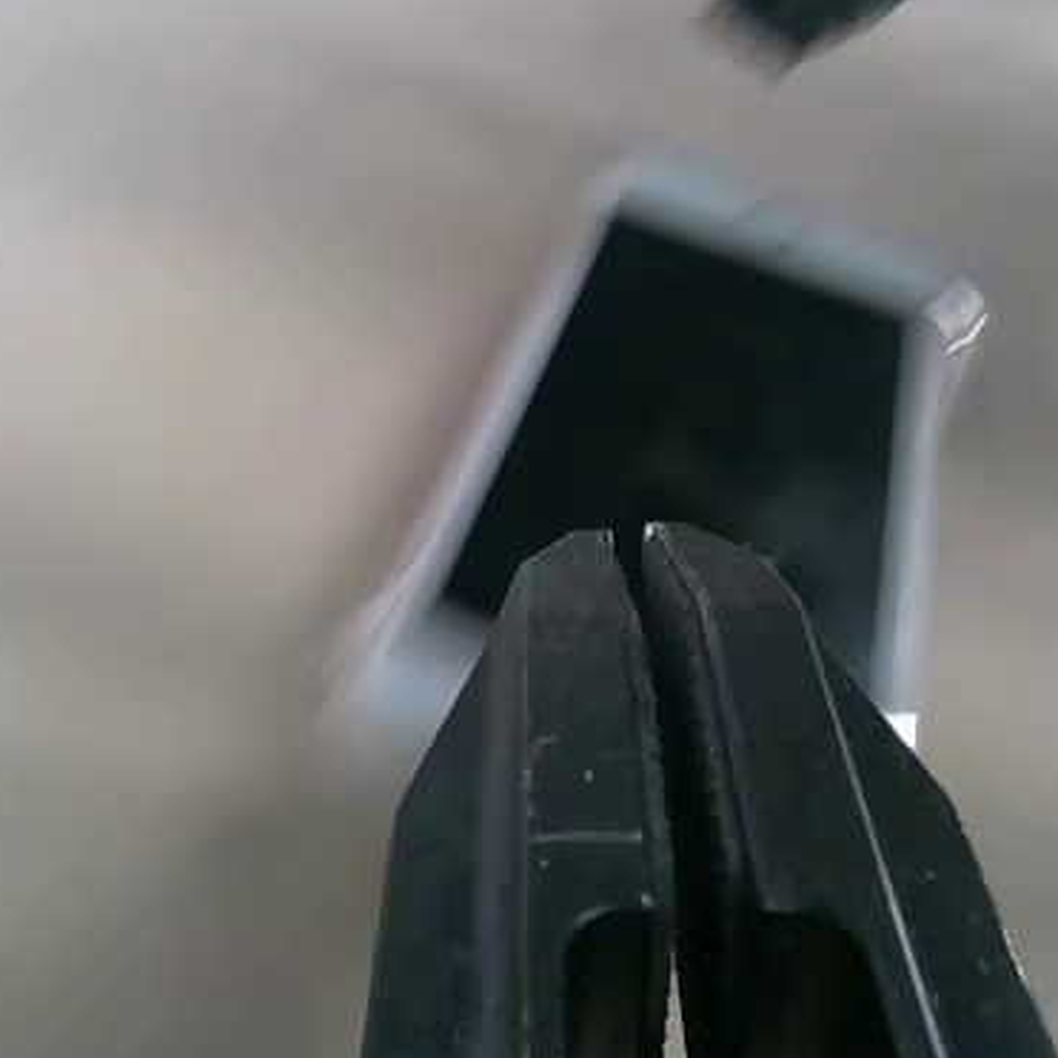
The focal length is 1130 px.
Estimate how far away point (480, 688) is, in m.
0.070
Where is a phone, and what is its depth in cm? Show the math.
Position in the image: (740, 369)
Edges: (462, 441), (930, 515)
Size in pixels = sqrt((930 - 462)**2 + (515 - 441)**2) = 474 px
True size ~ 6.7 cm
Distance from the camera = focal length * true size / size in pixels = 1130 * 6.7 / 474 = 16.0 cm
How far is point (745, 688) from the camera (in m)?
0.067
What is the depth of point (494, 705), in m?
0.068
